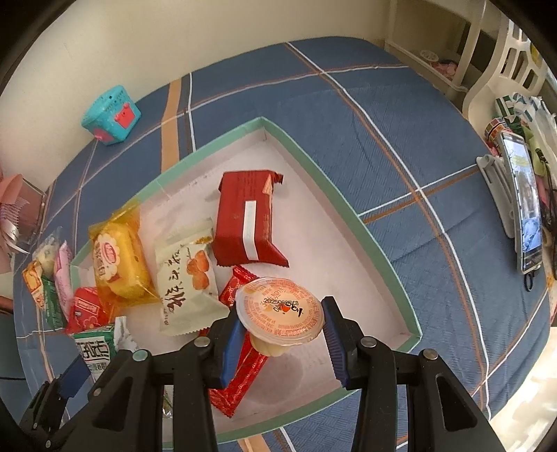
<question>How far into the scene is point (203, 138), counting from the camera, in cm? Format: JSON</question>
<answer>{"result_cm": 22}</answer>
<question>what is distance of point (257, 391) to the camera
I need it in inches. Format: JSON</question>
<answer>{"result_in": 6}</answer>
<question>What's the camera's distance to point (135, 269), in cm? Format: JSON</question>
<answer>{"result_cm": 15}</answer>
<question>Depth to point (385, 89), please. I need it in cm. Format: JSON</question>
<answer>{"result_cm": 21}</answer>
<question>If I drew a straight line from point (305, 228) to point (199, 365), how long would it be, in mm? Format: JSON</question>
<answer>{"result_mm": 131}</answer>
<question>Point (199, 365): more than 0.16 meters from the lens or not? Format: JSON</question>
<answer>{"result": false}</answer>
